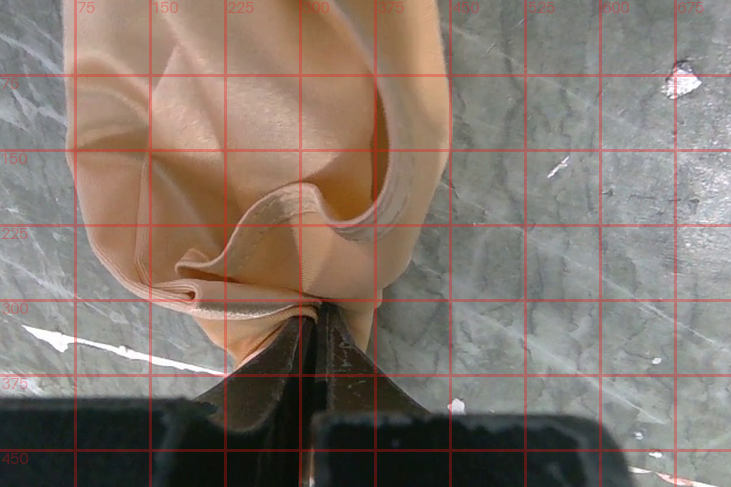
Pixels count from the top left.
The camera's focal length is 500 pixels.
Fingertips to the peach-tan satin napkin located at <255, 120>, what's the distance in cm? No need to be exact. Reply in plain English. Estimated at 6cm.
